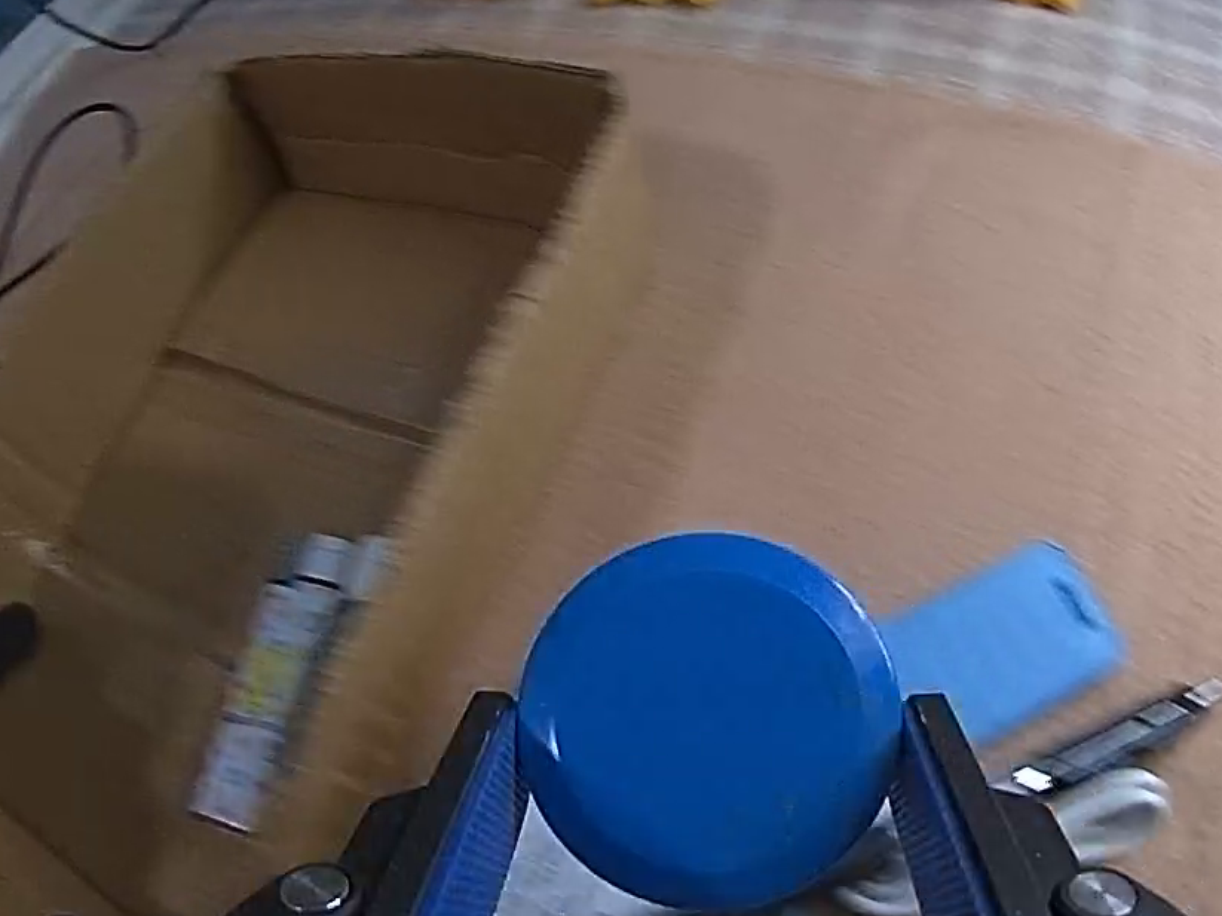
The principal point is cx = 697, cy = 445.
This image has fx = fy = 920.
**Question:** In the camera's frame, with x forward, y left, z up, what is the (x, y, z) position of the lid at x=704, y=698 in mm?
**Answer:** (114, 0, -27)

